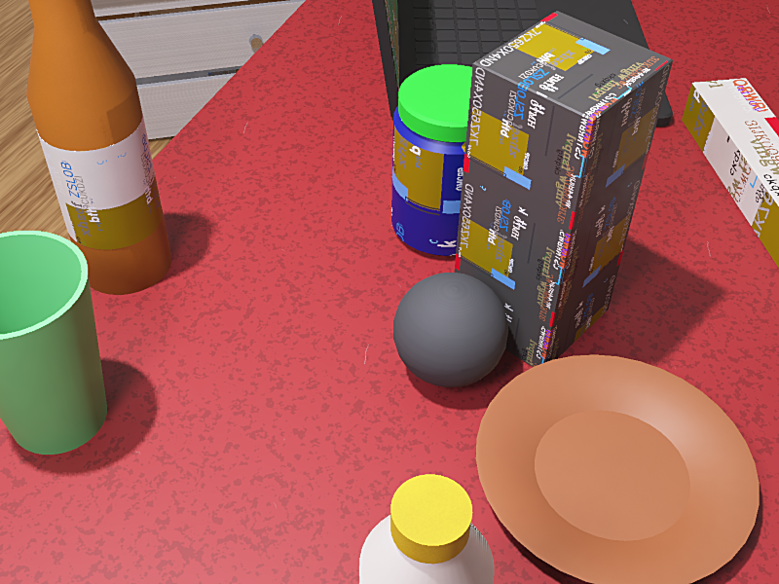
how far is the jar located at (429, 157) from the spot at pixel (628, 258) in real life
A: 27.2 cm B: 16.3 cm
B
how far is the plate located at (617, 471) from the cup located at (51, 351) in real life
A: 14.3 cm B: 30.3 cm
B
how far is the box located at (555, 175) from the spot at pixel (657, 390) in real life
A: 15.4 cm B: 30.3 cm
A
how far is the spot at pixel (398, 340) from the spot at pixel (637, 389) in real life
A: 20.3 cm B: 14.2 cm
B
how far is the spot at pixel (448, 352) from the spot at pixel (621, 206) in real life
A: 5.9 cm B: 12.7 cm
B
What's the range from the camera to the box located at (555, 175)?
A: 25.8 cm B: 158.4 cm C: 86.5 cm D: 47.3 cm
D
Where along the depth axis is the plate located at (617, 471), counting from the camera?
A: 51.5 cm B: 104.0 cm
A
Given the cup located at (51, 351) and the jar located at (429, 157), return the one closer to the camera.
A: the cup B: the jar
A
